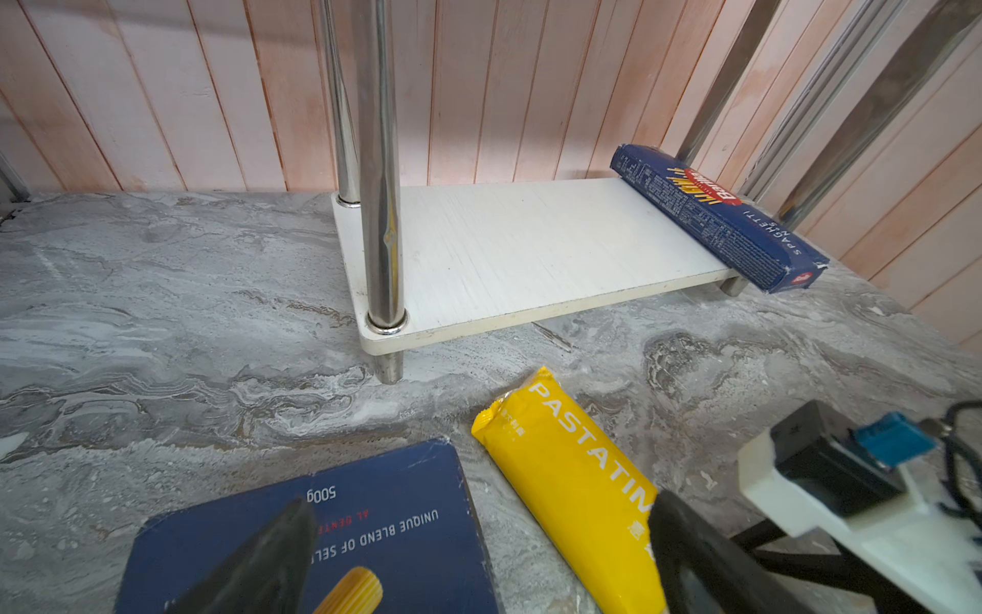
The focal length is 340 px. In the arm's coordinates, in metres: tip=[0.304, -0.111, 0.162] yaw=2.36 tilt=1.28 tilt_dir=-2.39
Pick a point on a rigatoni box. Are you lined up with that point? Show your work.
Rigatoni box: at (371, 532)
Where the gripper would land, going straight down: (453, 583)
Gap right in the picture: about -0.039 m
Gap up in the picture: about 0.016 m
Picture right, in the arm's axes = (cos(yaw), sin(yaw)) = (cos(2.36), sin(2.36)) = (-0.710, 0.704)
Picture up, in the arm's axes = (-sin(yaw), cos(yaw)) = (-0.704, -0.710)
Move = gap right * picture right + gap up * picture up = -0.039 * (-0.710, 0.704) + 0.016 * (-0.704, -0.710) = (0.016, -0.039) m
Goal = tip + move = (0.304, -0.111) + (0.016, -0.039) = (0.320, -0.150) m
Length of the move = sqrt(0.016^2 + (-0.039)^2) = 0.042 m
Lined up (within 0.02 m)? 0.042 >= 0.02, so no
